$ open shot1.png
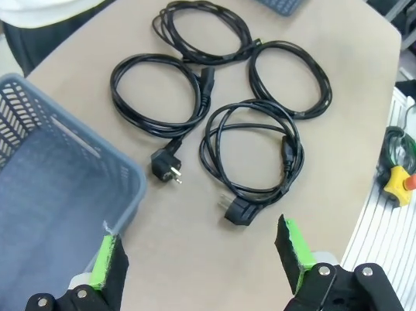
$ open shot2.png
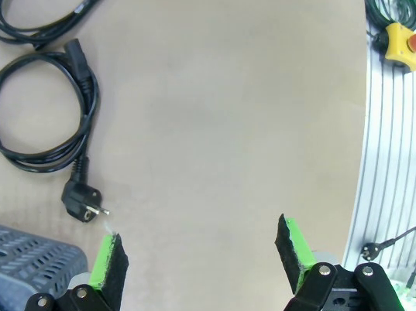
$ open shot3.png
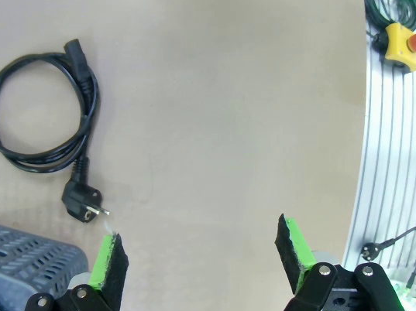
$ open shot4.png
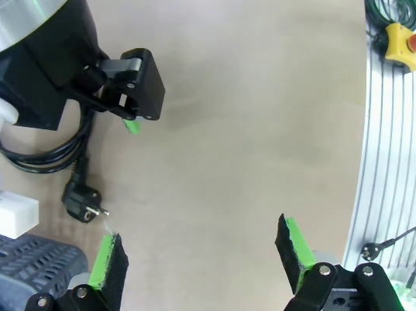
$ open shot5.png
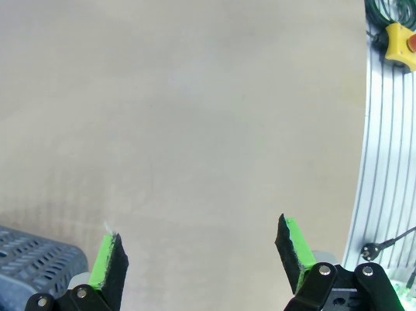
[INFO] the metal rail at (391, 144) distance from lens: 18 inches
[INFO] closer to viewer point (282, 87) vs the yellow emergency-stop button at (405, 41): point (282, 87)
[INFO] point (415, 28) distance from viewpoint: 18 inches
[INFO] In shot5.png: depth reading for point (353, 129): 12 inches
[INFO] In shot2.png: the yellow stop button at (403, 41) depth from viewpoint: 16 inches
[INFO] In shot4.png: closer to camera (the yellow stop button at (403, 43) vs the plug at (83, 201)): the plug
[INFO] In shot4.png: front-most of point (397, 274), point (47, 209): point (47, 209)
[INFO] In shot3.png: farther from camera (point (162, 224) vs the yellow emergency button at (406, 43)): the yellow emergency button at (406, 43)
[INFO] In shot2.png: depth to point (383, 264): 18 inches
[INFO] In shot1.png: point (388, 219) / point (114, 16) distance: 31 inches
